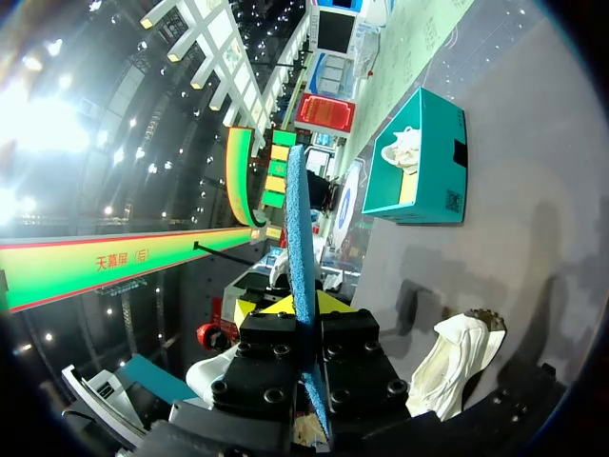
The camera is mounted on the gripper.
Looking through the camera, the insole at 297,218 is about 0.09 m away.
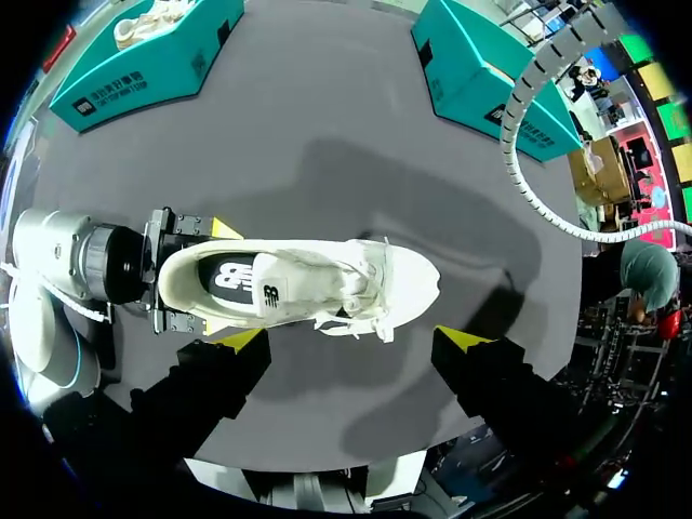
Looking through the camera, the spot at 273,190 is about 0.27 m away.
